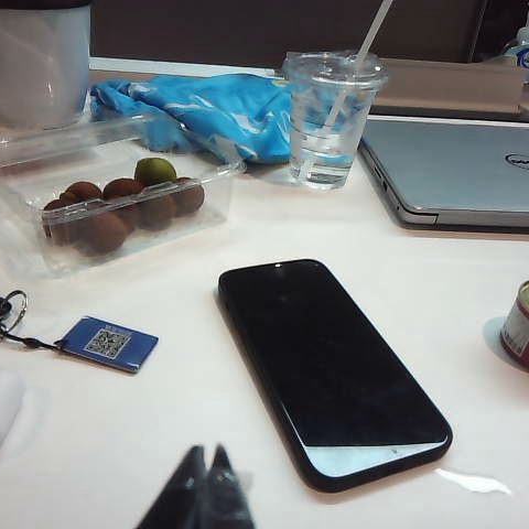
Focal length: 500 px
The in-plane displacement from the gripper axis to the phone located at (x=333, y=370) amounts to 5.1 cm to the right and 10.8 cm down.
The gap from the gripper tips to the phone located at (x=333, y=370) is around 19.4 cm.
